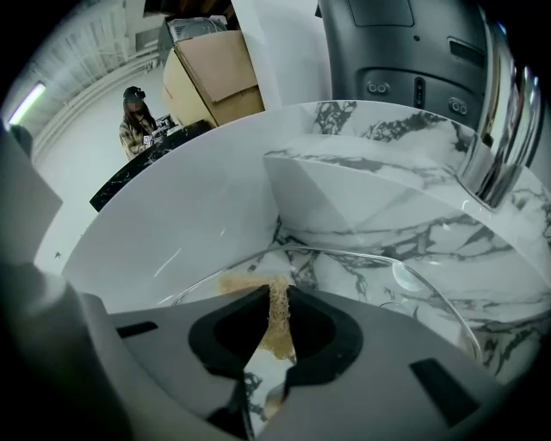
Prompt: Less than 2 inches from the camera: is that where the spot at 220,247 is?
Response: Nope.

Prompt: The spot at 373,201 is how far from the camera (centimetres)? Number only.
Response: 7.9

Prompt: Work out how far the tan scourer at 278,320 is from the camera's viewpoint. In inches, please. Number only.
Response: 3.7

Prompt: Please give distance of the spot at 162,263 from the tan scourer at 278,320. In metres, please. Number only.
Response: 0.112

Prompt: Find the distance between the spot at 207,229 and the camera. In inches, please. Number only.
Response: 4.5

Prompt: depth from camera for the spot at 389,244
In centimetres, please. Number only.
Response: 8.8

